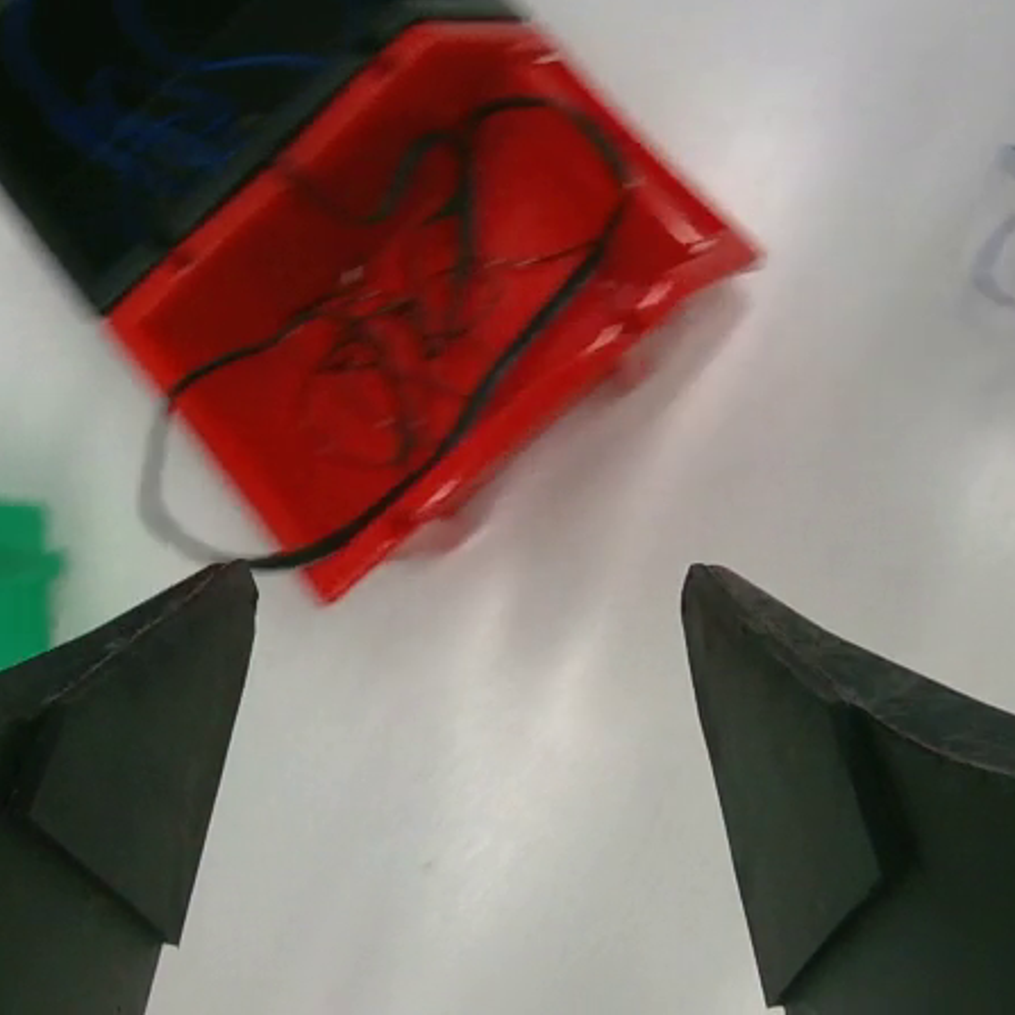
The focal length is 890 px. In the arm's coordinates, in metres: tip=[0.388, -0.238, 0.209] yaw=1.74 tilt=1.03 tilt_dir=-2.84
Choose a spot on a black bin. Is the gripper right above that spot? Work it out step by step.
Black bin: at (144, 62)
Where the gripper would land: (593, 588)
Offset right in the picture ≈ -0.166 m
Offset up in the picture ≈ 0.205 m
Picture right, in the arm's axes = (cos(yaw), sin(yaw)) = (cos(1.74), sin(1.74)) = (-0.168, 0.986)
Picture up, in the arm's axes = (-sin(yaw), cos(yaw)) = (-0.986, -0.168)
Move = offset right × picture right + offset up × picture up = -0.166 × (-0.168, 0.986) + 0.205 × (-0.986, -0.168) = (-0.174, -0.198) m
Target = tip + move = (0.388, -0.238) + (-0.174, -0.198) = (0.214, -0.436) m
Length of the move = √((-0.174)² + (-0.198)²) = 0.264 m
Lined up (within 0.02 m)? 0.264 ≥ 0.02, so no
